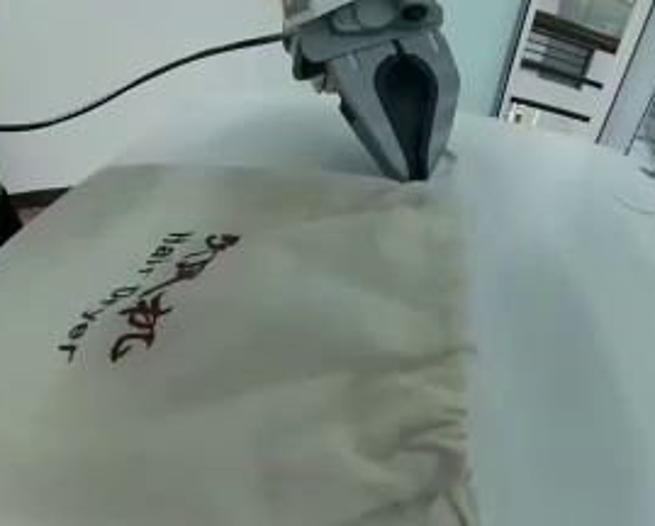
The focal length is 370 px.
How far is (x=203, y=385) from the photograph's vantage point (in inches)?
5.99

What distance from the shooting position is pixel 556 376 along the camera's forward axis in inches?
5.55

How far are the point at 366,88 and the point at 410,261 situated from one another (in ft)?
0.462

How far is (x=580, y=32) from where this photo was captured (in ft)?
5.097

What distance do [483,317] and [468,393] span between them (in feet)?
0.166

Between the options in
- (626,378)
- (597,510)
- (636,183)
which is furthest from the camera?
(636,183)

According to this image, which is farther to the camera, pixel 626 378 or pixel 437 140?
pixel 437 140

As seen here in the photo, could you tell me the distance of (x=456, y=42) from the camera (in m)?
1.268

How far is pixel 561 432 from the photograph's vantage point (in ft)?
0.385

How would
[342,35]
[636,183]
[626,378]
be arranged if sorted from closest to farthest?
[626,378] < [342,35] < [636,183]

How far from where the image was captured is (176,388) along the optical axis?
0.154 meters

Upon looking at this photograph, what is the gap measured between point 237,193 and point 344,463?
0.207 m

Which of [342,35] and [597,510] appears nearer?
[597,510]

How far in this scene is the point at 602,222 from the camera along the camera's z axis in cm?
26.4

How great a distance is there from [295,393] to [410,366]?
1.82 inches

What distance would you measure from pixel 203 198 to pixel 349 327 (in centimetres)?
17.2

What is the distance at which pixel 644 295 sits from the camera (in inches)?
7.26

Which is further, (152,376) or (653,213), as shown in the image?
(653,213)

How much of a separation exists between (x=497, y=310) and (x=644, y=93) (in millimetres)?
538

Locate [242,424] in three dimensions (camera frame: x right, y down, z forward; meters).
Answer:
(-0.035, 0.058, 0.137)

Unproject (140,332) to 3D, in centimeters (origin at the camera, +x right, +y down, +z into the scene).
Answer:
(-9.0, 2.9, 18.0)

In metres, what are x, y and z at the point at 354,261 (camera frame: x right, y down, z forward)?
(0.013, -0.001, 0.195)

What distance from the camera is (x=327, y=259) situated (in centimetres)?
19.6
